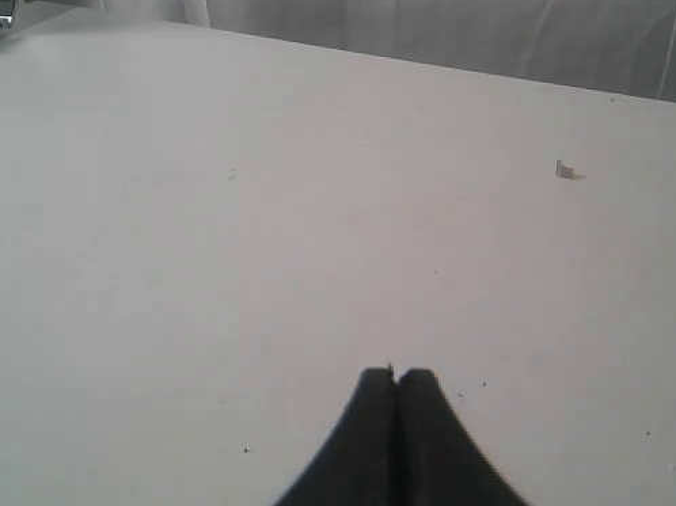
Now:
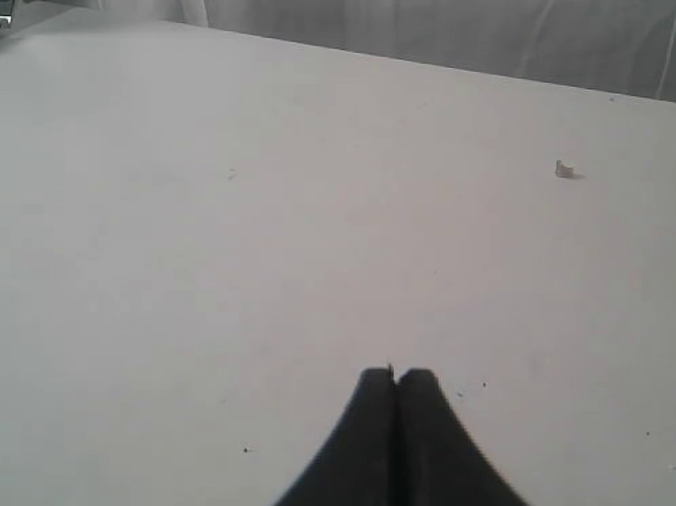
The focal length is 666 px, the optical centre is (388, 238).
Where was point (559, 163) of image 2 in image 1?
[560, 163]
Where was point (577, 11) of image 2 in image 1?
[578, 11]
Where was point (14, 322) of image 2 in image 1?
[15, 322]
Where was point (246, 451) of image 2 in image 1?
[246, 451]
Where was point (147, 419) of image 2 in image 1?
[147, 420]
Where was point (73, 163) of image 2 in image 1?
[74, 163]
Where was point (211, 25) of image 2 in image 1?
[212, 24]
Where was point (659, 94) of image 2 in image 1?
[659, 93]
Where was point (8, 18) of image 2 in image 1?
[9, 18]
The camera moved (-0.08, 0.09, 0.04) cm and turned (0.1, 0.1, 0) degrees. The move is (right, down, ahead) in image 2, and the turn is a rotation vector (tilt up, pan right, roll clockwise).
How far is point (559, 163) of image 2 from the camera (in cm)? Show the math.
Match in image 1: (560, 163)
Lens distortion: small
With the camera's turn undone = (560, 163) rotated by (-0.1, -0.1, 0) degrees = (559, 164)
Parallax in y = 164 − 163 = 1 px, too small to triangulate
Estimated depth ≈ 50.8 cm
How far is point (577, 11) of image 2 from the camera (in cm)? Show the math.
Match in image 1: (578, 11)
Lens distortion: small
With the camera's turn undone = (578, 11) rotated by (-0.1, -0.1, 0) degrees = (577, 12)
Parallax in y = 12 − 11 = 1 px, too small to triangulate
Estimated depth ≈ 66.3 cm
